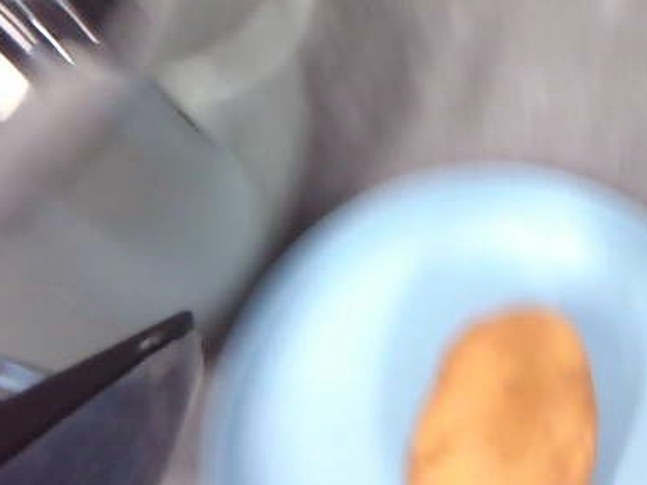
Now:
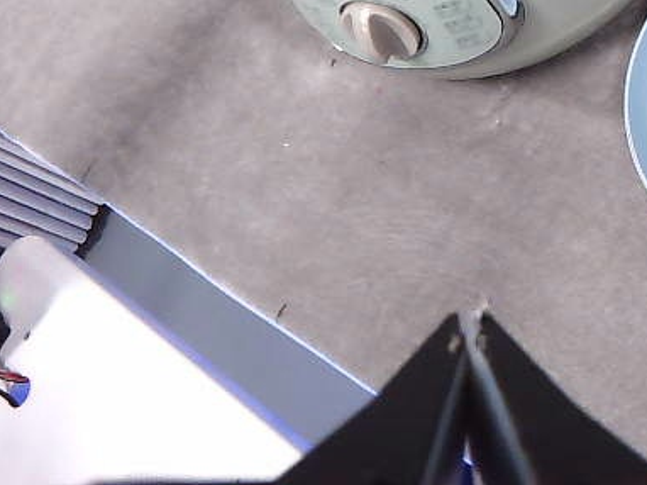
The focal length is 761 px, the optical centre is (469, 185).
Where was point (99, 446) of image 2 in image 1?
out of view
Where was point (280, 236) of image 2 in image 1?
out of view
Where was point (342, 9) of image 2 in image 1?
out of view
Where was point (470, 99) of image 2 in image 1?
hidden
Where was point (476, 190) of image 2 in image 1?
out of view
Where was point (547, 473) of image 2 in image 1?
on the gripper
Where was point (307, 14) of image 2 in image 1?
out of view
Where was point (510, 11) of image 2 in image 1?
hidden
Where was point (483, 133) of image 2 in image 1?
out of view
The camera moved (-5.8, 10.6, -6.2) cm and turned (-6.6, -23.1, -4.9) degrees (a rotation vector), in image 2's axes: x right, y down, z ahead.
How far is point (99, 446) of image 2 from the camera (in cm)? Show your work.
In image 1: out of view, so can't triangulate
Estimated depth ≈ 45.4 cm
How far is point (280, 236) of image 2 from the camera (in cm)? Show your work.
In image 1: out of view, so can't triangulate
Estimated depth ≈ 45.0 cm
